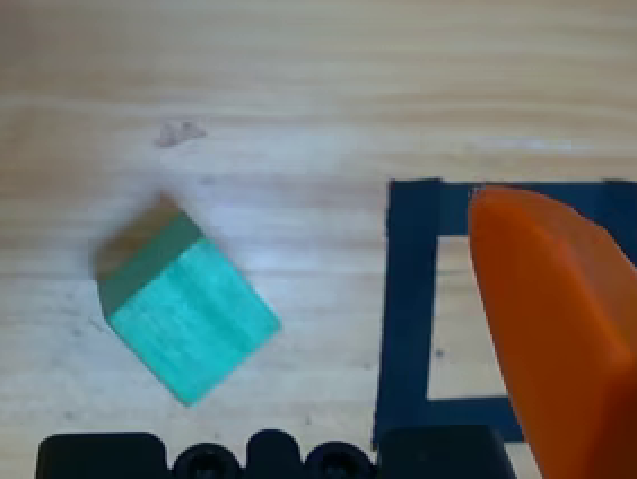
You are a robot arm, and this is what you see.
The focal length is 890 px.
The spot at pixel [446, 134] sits 330 mm from the camera.
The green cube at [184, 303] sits 273 mm from the camera.
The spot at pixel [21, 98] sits 283 mm from the camera.
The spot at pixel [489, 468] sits 82 mm from the camera.
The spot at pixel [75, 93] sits 288 mm from the camera.
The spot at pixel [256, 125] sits 309 mm from the camera.
